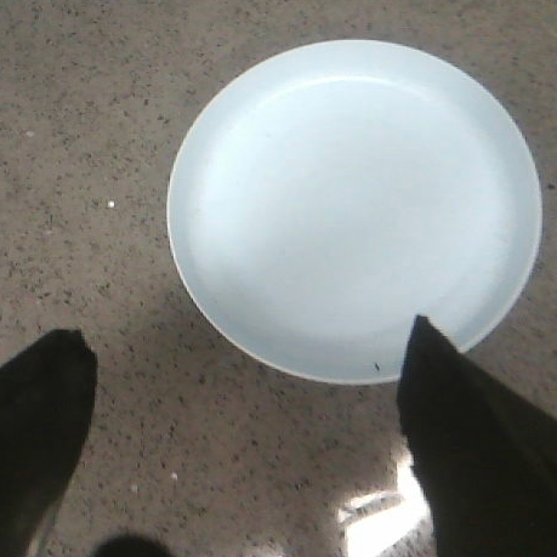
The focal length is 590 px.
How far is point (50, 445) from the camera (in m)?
0.096
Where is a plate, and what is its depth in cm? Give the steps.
Position in the image: (356, 189)
Endpoints: (182, 280), (523, 140)
Size in the image = √((523 − 182)² + (280 − 140)²) = 369 px
True size ≈ 18.3 cm
Distance from the camera = focal length × true size / size in the image = 590 × 18.3 / 369 = 29.3 cm
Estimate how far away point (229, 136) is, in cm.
32.5
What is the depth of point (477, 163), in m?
0.310
